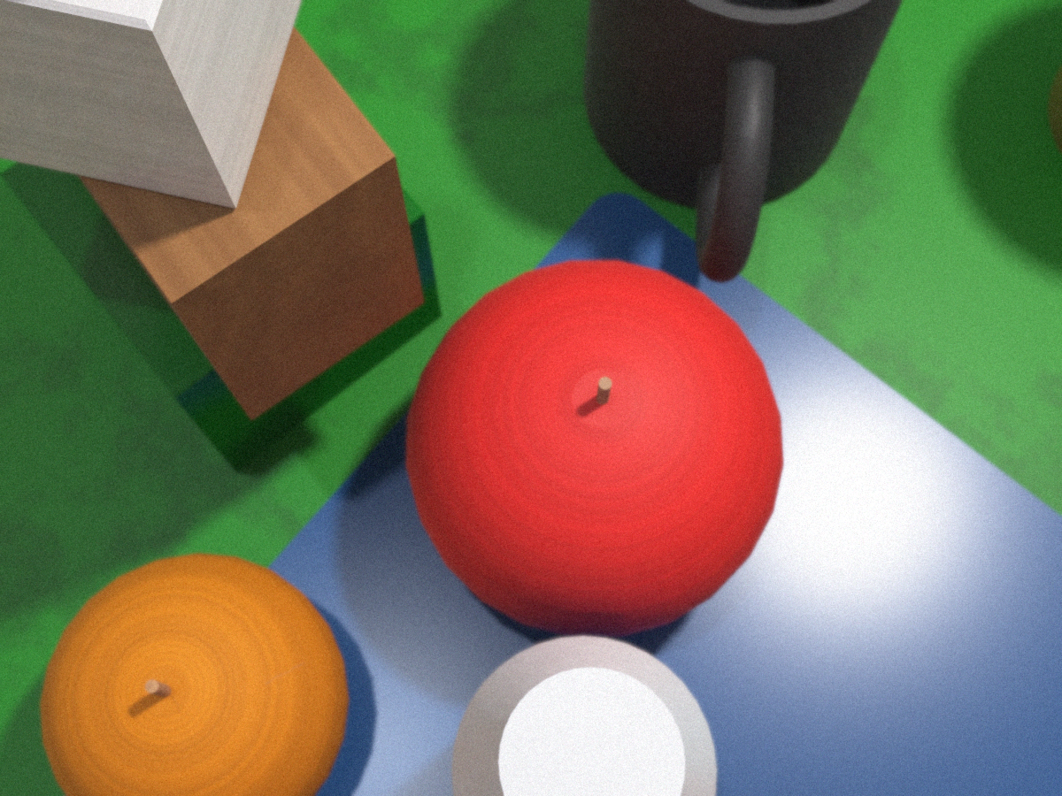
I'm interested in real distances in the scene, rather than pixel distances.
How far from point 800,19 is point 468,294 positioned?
0.386ft

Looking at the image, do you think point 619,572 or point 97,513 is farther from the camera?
point 97,513

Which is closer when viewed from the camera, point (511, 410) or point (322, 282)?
point (322, 282)

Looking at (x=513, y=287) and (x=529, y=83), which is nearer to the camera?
(x=513, y=287)

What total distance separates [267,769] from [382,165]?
0.127 metres

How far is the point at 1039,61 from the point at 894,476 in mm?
125

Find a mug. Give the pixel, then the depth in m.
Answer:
[681,102], 0.325 m

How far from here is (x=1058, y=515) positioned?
35.1 cm

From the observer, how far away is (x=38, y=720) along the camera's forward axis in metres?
0.337

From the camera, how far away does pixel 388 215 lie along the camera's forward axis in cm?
25.0

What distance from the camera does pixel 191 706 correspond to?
11.01 inches

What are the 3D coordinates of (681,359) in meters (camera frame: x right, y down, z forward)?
(0.030, -0.008, 0.285)

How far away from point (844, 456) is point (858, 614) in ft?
0.128

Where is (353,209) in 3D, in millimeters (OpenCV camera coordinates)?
(-30, -32, 239)

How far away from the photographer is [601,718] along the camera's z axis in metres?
0.233

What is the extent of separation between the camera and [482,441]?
11.17 inches

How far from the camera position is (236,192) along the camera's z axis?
22.7cm

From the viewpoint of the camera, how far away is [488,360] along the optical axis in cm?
28.9
